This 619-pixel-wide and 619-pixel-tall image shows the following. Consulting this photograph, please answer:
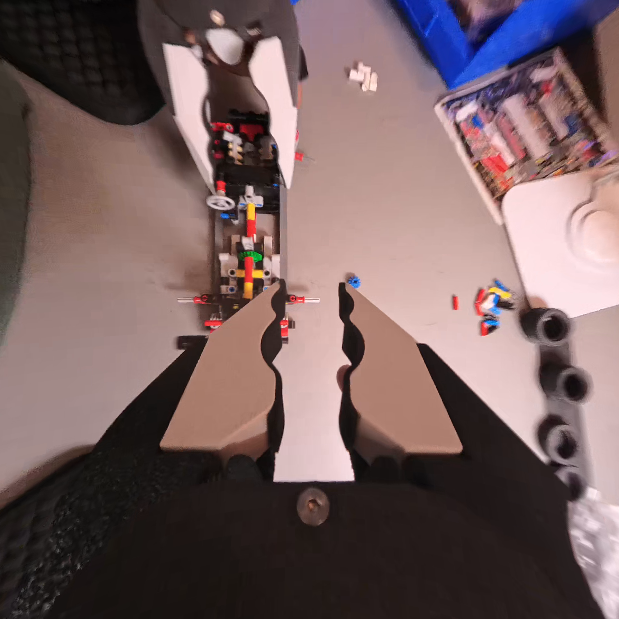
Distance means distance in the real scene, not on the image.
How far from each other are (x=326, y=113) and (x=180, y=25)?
6.90 inches

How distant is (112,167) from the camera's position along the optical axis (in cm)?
28.7

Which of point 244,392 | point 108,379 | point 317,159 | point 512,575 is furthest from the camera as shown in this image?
point 317,159

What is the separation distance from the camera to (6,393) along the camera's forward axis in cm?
26.0

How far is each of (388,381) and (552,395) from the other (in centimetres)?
33.4

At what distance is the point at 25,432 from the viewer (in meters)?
0.26

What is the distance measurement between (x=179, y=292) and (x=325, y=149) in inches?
8.73

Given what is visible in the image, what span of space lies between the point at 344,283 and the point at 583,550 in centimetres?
41.2

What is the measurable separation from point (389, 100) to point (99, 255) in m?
0.36

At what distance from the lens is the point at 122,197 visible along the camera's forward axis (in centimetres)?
28.6

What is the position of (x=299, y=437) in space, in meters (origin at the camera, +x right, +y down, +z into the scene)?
(-0.009, 0.130, 0.281)

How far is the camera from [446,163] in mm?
326

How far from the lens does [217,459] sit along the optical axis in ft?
0.21

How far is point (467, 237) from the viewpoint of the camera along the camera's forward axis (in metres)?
0.32

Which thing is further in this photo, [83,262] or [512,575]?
[83,262]

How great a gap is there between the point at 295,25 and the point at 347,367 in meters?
0.27

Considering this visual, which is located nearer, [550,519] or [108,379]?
[550,519]

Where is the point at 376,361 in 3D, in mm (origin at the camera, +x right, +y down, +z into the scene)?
(21, 16, 86)

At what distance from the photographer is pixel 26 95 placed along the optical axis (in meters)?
0.28

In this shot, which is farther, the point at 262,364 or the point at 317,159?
the point at 317,159

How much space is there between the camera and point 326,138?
31.4cm

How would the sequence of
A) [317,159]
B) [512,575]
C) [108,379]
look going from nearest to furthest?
[512,575] < [108,379] < [317,159]

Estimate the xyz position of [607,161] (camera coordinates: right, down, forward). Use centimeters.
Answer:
(38.3, -18.9, 34.9)
